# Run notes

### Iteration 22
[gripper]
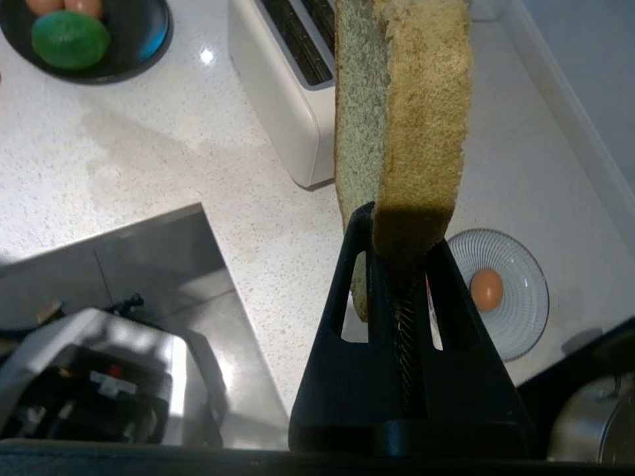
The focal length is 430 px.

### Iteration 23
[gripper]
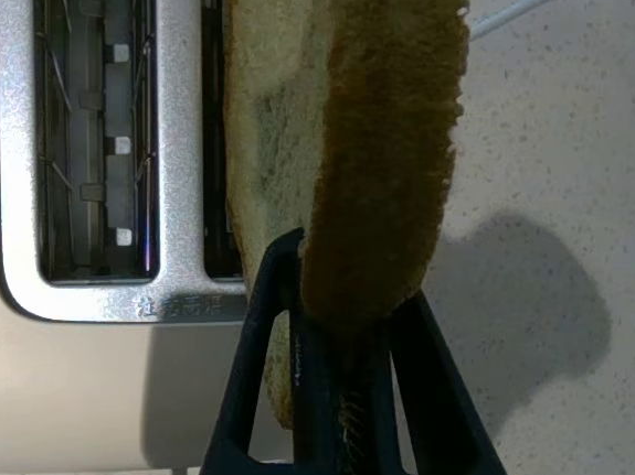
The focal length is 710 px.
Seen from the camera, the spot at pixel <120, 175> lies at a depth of 7 inches.
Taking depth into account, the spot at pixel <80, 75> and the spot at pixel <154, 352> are 3 inches apart.
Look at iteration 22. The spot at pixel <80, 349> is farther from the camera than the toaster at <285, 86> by 25 inches.
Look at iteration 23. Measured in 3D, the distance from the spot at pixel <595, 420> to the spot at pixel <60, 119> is 14 inches.
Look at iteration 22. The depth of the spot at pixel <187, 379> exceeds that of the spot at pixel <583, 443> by 27 inches.
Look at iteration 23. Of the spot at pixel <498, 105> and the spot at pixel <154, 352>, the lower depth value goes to the spot at pixel <154, 352>.
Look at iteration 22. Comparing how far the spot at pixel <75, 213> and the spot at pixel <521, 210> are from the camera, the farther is the spot at pixel <521, 210>.
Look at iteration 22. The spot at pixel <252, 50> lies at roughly 20 inches from the camera.
